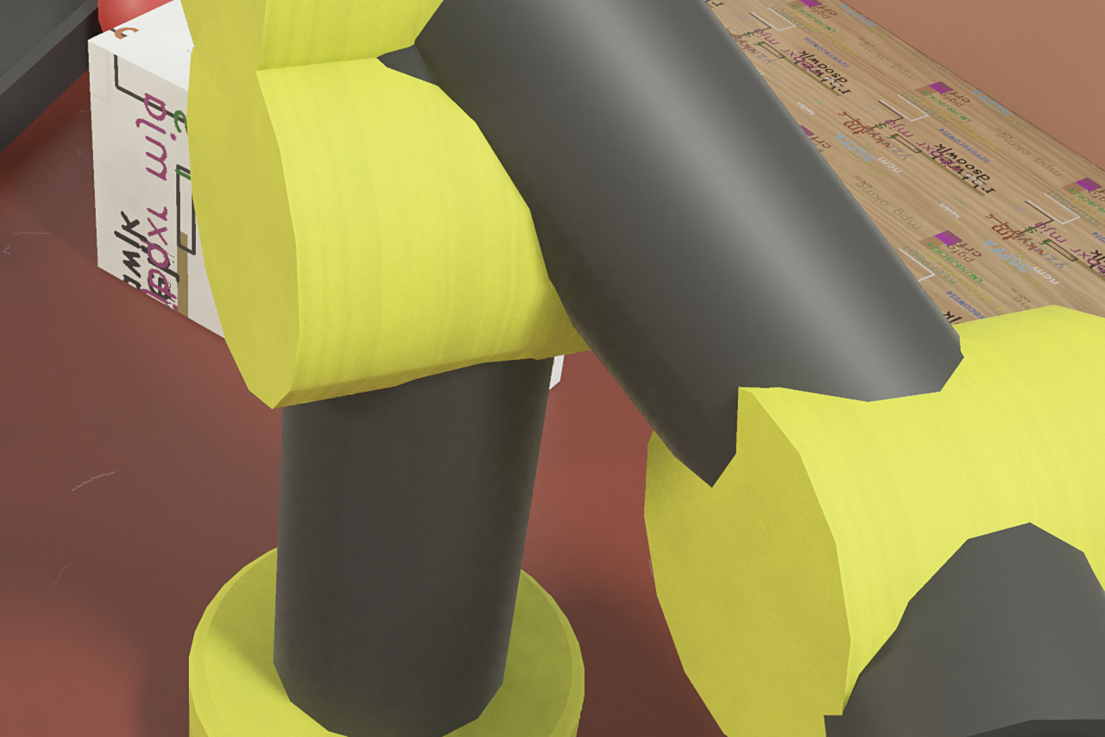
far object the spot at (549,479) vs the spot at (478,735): spot at (549,479)
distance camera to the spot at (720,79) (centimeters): 35.2
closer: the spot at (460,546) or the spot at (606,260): spot at (606,260)
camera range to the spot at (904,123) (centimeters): 233.7
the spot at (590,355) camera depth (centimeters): 65.2
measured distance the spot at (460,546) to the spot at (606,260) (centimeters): 9.8
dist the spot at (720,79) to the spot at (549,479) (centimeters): 26.5
